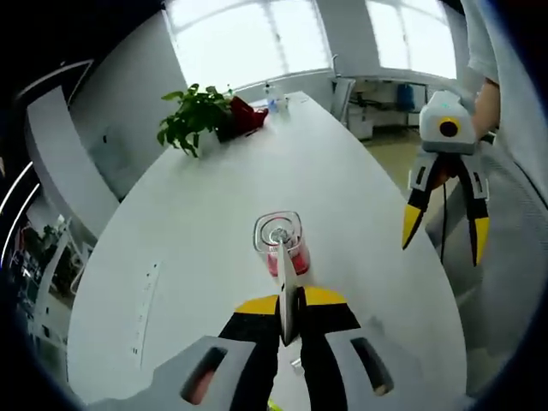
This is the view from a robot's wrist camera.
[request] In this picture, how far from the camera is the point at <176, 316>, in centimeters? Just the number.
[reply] 26
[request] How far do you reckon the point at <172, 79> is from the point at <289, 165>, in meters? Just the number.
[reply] 2.28
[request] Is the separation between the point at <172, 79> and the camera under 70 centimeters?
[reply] no
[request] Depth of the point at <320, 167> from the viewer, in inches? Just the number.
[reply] 19
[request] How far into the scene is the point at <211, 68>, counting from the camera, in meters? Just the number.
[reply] 1.63
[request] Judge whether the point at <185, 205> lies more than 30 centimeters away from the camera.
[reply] yes
